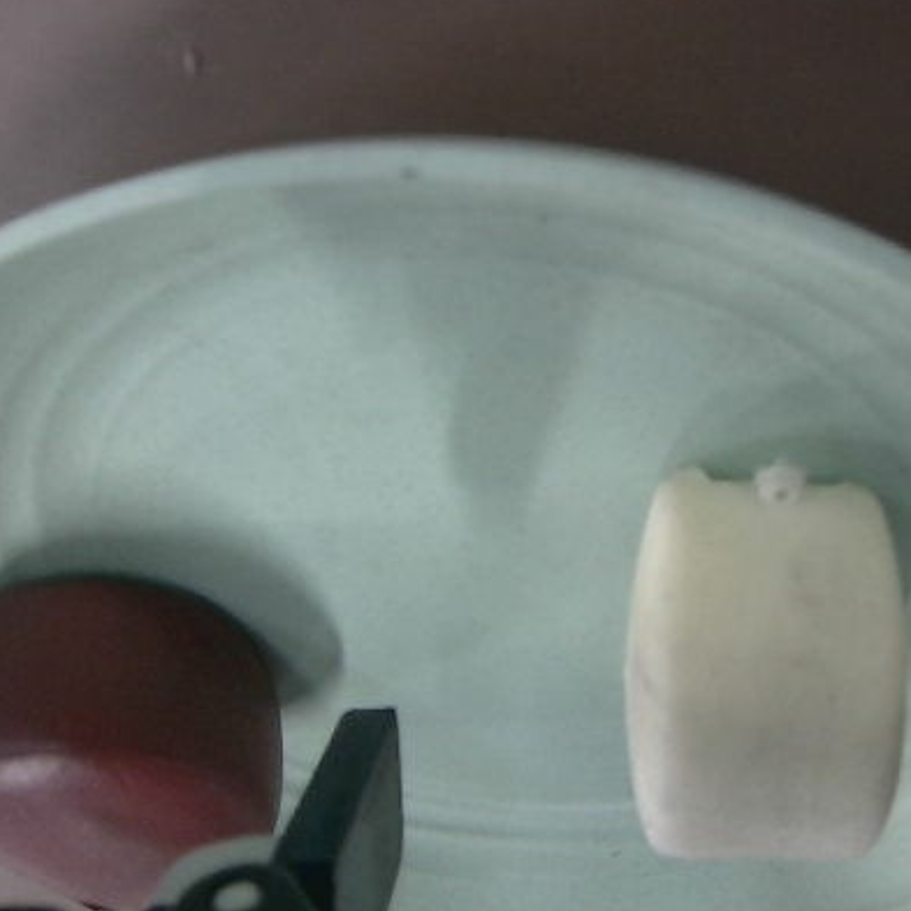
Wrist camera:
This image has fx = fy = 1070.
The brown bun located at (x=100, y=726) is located 8.3 cm from the end effector's fingertips.
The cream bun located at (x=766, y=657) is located 3.2 cm from the end effector's fingertips.
